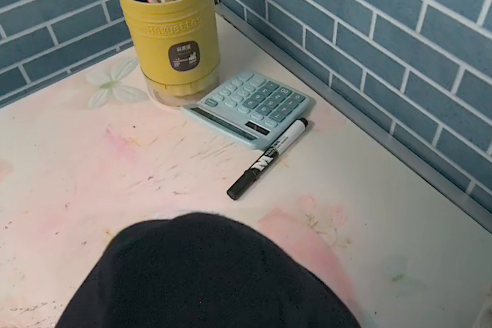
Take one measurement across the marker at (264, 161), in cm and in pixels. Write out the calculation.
Physical span: about 14.3 cm
Edge pixels: (230, 196), (306, 119)
Span in pixels = sqrt((306 - 230)^2 + (196 - 119)^2) = 108 px
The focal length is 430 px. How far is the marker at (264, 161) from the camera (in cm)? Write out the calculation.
Depth = focal length * physical span / span in pixels = 430 * 14.3 / 108 = 56.9 cm
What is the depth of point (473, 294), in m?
0.445
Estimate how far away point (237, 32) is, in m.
0.712
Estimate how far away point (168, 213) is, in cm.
51.0
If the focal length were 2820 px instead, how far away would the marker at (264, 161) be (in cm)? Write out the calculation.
Depth = focal length * physical span / span in pixels = 2820 * 14.3 / 108 = 373.4 cm
